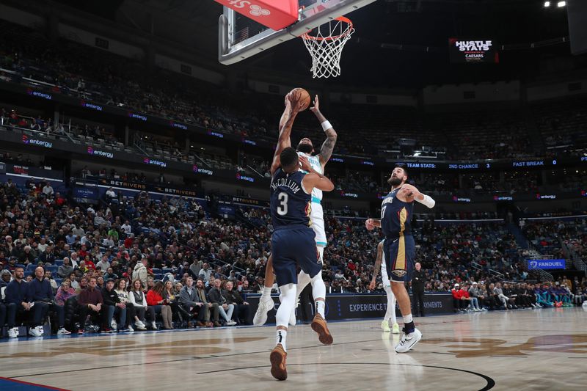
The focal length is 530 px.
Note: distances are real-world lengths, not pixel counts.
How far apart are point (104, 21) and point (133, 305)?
26.9 metres

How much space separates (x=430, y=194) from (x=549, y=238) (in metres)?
9.19

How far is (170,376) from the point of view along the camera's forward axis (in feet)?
14.2

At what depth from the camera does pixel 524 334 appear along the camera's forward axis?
8.28 meters

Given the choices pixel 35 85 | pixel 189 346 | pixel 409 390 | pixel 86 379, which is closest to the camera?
pixel 409 390

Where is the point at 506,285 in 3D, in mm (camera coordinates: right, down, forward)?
(10869, 4602, 27156)

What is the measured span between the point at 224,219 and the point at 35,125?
10843 millimetres

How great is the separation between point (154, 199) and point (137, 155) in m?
2.64

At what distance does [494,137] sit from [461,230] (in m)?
9.37

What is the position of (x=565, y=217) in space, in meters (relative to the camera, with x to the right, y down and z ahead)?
(21.31, 1.73, 41.75)

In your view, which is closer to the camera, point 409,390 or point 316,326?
point 409,390

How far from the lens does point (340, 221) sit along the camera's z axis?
38.0 metres

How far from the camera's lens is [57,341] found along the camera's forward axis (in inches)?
359

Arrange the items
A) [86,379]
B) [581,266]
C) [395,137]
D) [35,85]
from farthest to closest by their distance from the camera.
[395,137], [581,266], [35,85], [86,379]

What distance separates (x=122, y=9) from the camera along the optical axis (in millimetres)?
36344

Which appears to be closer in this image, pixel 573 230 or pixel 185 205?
pixel 185 205

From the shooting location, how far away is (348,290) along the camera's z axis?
72.6 feet

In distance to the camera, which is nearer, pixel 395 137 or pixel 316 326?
pixel 316 326

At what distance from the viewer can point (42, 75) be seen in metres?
28.2

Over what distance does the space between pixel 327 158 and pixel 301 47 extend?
3375cm

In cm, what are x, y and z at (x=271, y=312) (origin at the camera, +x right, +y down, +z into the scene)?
(-62, 337, 1530)

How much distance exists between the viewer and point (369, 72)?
147 feet

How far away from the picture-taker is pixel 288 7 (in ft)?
26.2
